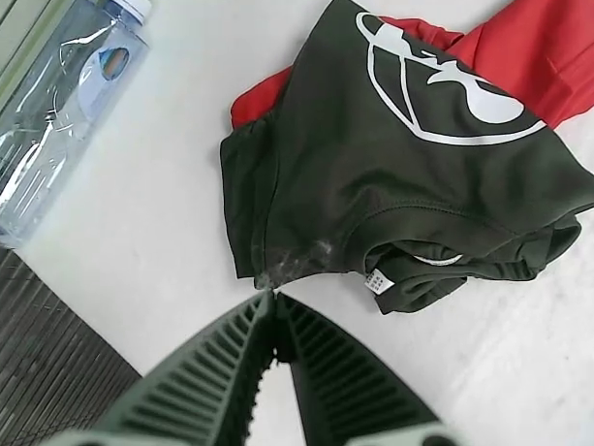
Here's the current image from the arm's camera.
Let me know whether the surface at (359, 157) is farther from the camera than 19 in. No
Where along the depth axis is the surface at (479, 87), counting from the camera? 10.2 in
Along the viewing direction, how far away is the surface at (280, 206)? 10.9 in
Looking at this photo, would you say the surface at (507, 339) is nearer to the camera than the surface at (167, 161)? Yes
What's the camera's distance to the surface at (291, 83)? 11.8 in
